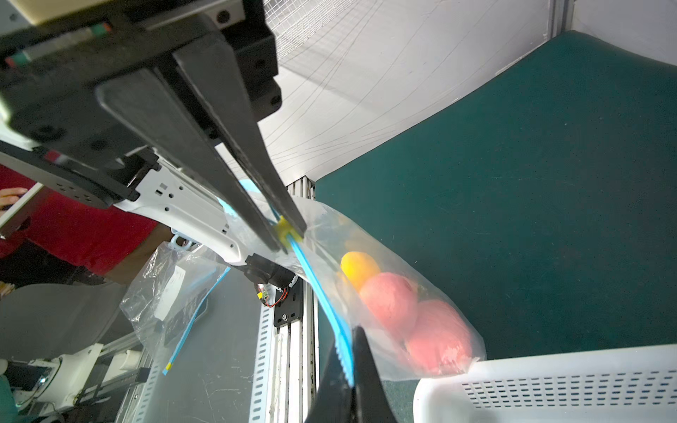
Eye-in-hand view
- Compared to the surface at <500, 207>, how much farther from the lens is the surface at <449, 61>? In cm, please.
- About 14.3 cm.
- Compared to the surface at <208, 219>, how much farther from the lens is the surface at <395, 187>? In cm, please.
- About 19.6 cm.
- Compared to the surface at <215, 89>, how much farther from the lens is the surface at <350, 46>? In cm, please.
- About 43.2 cm.
